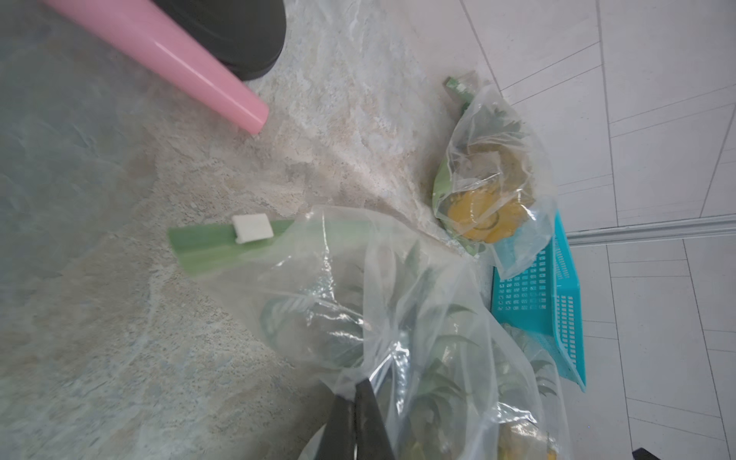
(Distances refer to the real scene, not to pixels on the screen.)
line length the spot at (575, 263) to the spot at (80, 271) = 957 millimetres
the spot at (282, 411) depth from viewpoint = 176 millimetres
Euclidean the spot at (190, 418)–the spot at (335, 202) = 165 millimetres
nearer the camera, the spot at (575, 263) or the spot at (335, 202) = the spot at (335, 202)
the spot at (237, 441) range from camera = 154 millimetres
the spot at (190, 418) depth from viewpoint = 139 millimetres
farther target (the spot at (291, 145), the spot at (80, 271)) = the spot at (291, 145)
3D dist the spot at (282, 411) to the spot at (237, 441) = 30 millimetres
